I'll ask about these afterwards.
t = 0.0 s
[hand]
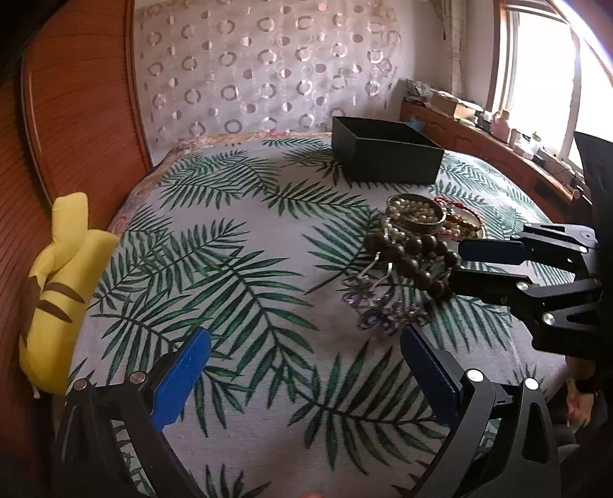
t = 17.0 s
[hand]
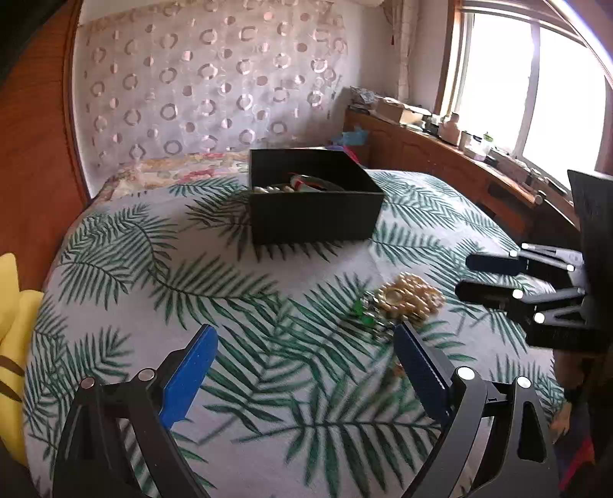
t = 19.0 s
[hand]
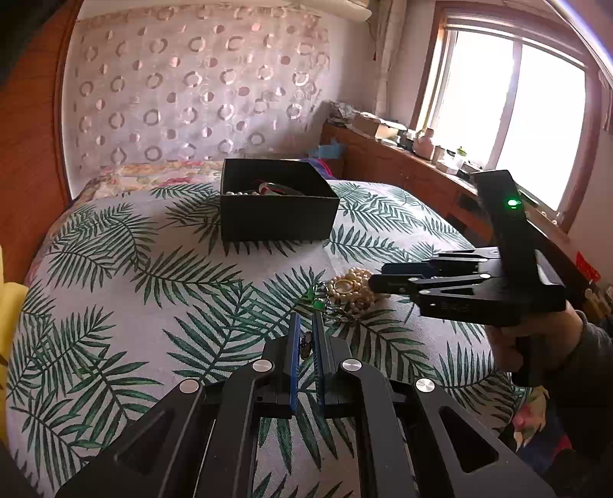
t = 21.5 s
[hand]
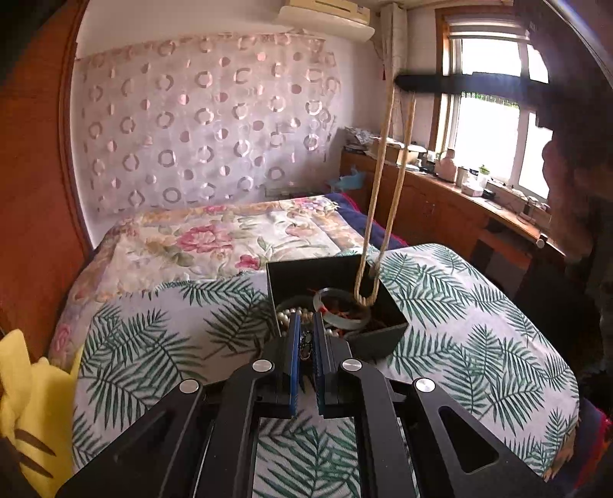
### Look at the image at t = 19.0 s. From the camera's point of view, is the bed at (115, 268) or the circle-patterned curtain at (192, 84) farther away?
The circle-patterned curtain lies farther out.

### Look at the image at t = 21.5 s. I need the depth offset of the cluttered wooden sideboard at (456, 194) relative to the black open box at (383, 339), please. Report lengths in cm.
Roughly 94.6 centimetres farther from the camera.

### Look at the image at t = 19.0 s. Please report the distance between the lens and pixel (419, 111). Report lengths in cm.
About 154.4 centimetres.

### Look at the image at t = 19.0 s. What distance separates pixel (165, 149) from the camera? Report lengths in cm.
About 156.1 centimetres.

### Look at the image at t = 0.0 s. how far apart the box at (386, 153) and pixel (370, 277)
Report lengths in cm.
It's about 16.4 centimetres.

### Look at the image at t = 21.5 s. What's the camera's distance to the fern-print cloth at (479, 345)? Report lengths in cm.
Close to 24.5 centimetres.

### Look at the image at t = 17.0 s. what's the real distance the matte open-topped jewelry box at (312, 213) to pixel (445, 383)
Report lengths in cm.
17.3 centimetres or so.

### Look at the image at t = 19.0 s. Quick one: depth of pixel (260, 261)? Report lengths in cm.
It's roughly 23.2 centimetres from the lens.

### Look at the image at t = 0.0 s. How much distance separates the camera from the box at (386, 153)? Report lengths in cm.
Somewhere near 24.5 centimetres.

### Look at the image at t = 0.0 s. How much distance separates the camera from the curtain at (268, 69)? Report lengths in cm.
144.3 centimetres or so.

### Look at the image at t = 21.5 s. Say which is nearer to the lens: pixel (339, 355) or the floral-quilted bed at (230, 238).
That's pixel (339, 355).

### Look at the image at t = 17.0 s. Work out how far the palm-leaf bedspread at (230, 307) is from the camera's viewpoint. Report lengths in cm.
I'd say 16.8 centimetres.

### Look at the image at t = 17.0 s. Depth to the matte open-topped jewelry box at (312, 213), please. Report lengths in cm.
Looks like 20.7 centimetres.

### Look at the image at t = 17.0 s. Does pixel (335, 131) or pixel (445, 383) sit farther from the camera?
Pixel (335, 131) is further away.

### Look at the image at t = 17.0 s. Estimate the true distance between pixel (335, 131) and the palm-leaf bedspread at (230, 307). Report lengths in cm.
Best guess: 227.1 centimetres.

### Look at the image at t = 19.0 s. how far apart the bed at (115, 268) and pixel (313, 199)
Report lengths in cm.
That's roughly 22.1 centimetres.

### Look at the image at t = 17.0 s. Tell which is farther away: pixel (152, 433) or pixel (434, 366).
The more distant is pixel (434, 366).

